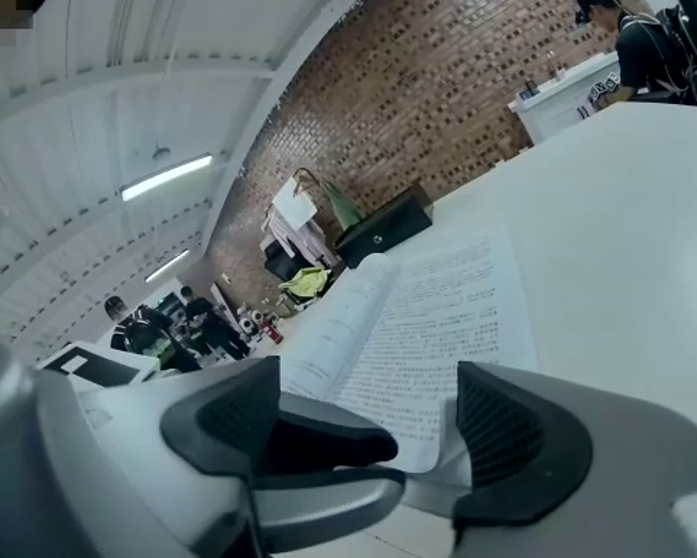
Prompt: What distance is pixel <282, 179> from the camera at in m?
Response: 2.72

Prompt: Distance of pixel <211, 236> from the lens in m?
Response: 4.71

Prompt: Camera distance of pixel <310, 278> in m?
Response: 2.47

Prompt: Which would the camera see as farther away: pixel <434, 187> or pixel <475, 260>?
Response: pixel <434, 187>

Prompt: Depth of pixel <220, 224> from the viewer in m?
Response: 4.20

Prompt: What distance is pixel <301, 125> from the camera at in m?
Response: 2.11

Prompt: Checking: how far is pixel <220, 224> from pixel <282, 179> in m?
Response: 2.34

